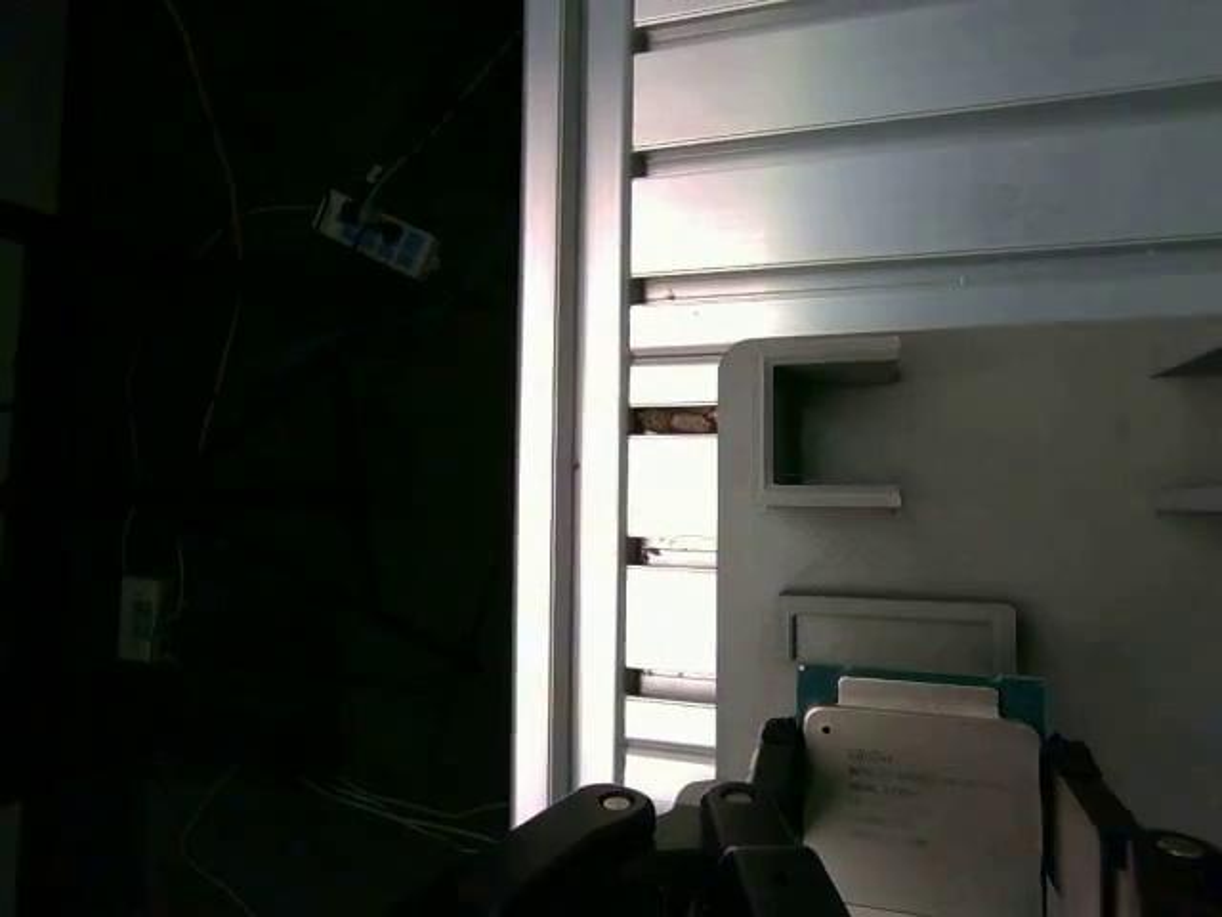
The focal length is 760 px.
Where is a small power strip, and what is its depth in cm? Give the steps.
Location: (388, 239)
Endpoints: (368, 257), (388, 214)
Span in pixels = sqrt((388 - 368)**2 + (257 - 214)**2) = 47 px
Actual span ~ 8.2 cm
Distance from the camera = focal length * actual span / span in pixels = 760 * 8.2 / 47 = 132.6 cm
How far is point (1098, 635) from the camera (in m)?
0.17
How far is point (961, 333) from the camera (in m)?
0.18
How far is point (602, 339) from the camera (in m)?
0.23
